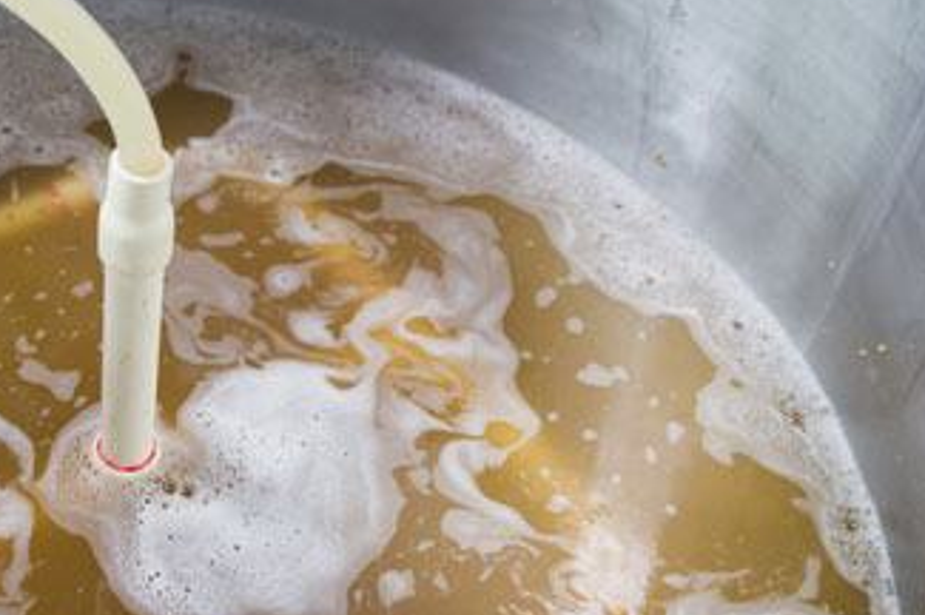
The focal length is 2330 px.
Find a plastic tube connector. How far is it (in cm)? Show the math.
Position in the image: (132, 308)
Edge pixels: (123, 471), (140, 175)
Span in the image = √((140 - 123)² + (471 - 175)²) = 296 px
Actual span ≈ 14.0 cm
Distance = focal length · actual span / span in the image = 2330 · 14.0 / 296 = 110.2 cm
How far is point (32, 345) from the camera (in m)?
1.29
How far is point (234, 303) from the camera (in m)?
1.32
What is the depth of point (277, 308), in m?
1.32
